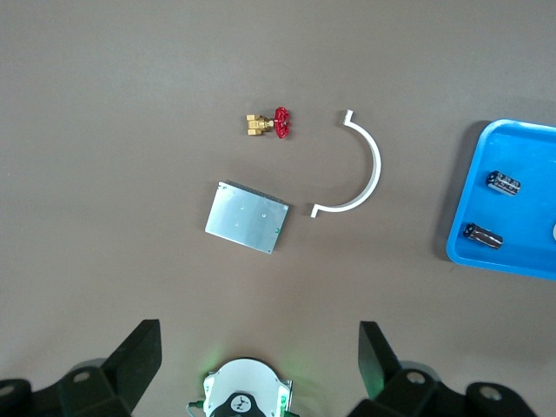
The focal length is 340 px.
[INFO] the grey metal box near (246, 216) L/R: left
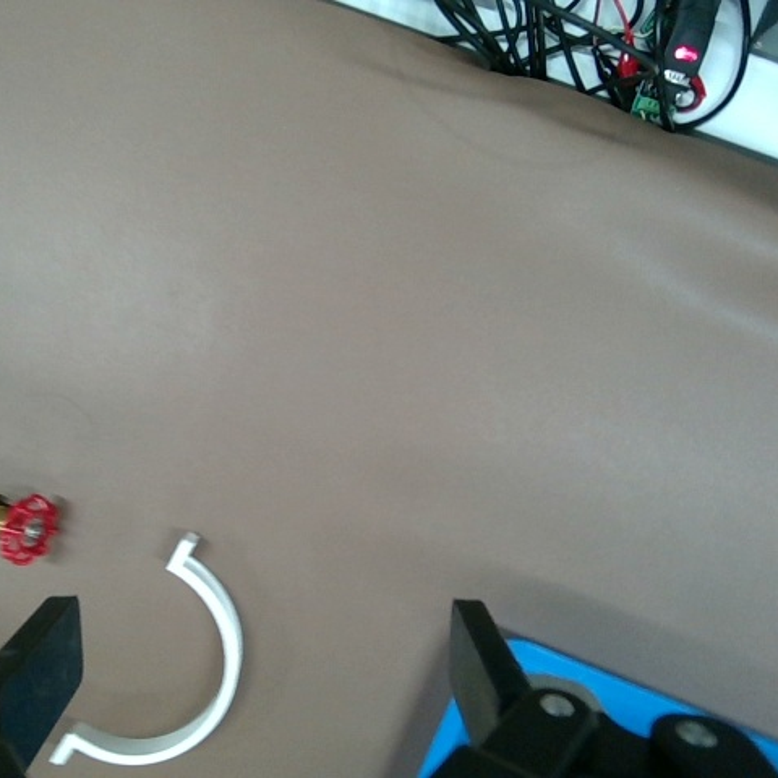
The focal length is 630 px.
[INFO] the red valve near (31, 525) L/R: left
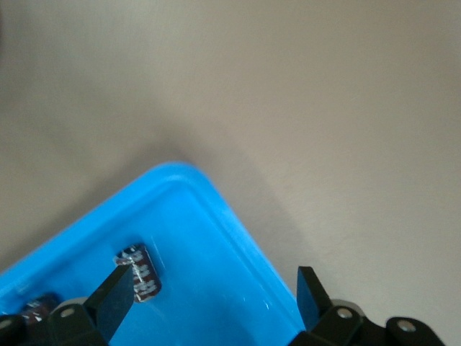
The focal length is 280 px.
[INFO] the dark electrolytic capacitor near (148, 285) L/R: left
